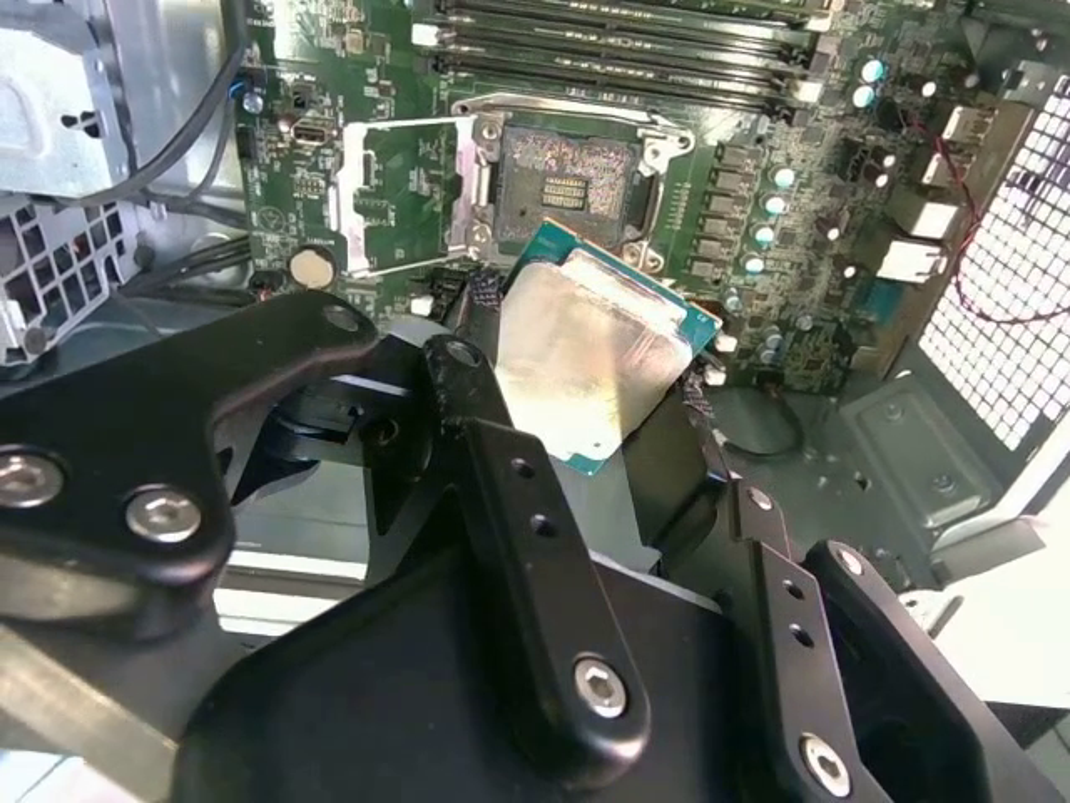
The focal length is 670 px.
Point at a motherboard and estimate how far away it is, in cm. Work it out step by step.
Location: (741, 149)
Edge pixels: (248, 197), (962, 197)
Size in the image = 962 − 248 = 714 px
Real size ≈ 30.7 cm
Depth = focal length × real size ÷ size in the image = 670 × 30.7 ÷ 714 = 28.8 cm
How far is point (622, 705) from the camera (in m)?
0.062
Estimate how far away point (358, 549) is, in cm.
22.4
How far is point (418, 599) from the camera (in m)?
0.070
